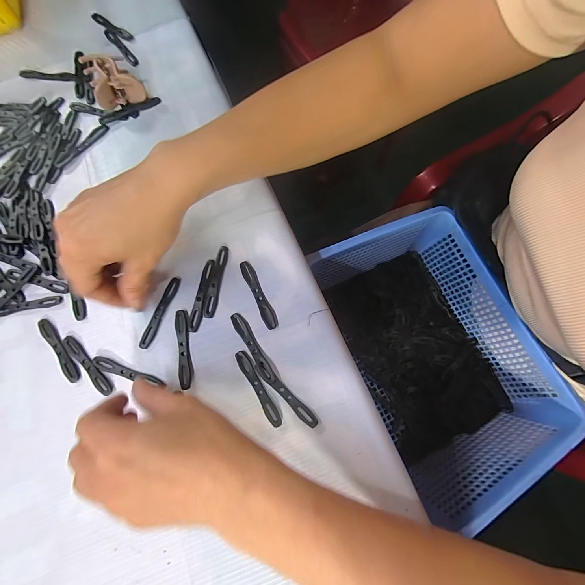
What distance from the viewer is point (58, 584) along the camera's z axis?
21.2 centimetres

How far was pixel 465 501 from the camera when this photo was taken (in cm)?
27.7

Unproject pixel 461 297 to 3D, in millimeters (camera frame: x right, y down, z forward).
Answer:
(234, 7, 385)

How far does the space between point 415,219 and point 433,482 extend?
31.0cm

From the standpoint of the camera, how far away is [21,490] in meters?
0.227

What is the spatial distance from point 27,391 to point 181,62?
379 mm

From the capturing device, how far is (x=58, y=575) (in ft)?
0.699

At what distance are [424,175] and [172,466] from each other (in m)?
0.484

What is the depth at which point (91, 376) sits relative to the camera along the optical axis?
24.5cm

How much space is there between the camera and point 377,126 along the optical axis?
25.2 cm

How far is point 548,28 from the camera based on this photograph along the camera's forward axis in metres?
0.163

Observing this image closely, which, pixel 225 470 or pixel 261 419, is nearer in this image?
pixel 225 470

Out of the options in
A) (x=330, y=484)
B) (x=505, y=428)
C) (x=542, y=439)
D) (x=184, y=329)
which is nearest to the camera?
(x=330, y=484)

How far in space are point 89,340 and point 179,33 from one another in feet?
1.212

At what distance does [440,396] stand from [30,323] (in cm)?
46.7

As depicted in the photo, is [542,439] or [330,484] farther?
[542,439]

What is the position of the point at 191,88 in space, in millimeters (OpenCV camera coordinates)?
(-113, -229, 311)

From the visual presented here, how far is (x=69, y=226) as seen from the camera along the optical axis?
181mm

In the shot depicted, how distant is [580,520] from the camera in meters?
0.539

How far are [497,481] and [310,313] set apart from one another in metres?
0.264

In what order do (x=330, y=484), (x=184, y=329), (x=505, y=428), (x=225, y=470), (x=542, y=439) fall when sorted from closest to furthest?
(x=225, y=470) < (x=330, y=484) < (x=184, y=329) < (x=542, y=439) < (x=505, y=428)

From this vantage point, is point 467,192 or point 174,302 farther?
point 467,192

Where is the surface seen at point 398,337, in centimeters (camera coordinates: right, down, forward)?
(14.9, 6.4, 39.0)
